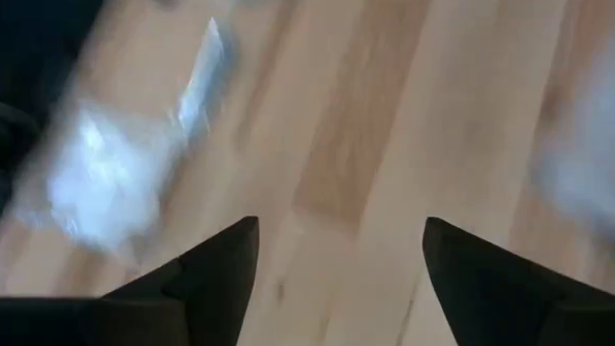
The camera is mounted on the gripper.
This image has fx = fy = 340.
1. Measure how far point 146,229 and point 309,267 are from each other. Give it in mm. Reply in plain English.
The segment joining point 146,229 and point 309,267 has a length of 108 mm.
2. Depth of point 285,125 from the viewer? Give it in mm. Reply in plain English.
The camera sees point 285,125 at a depth of 228 mm.
3. depth from camera for point 539,41
Give it in mm. Reply in plain English.
The distance between the lens and point 539,41 is 223 mm.
4. Can you estimate how far point 595,192 is from point 539,41? Give it in mm. Reply in plain English.
A straight line from point 539,41 to point 595,192 would be 104 mm long.
5. What depth does the camera see point 111,174 at? Give it in mm. Reply in plain English.
Seen from the camera, point 111,174 lies at a depth of 210 mm.
6. From the camera's point of view, is point 146,229 more than 100 mm away?
yes
7. how far away is point 111,174 from point 285,125
Give it in mm. Reply in plain English.
Between point 285,125 and point 111,174, the distance is 114 mm.
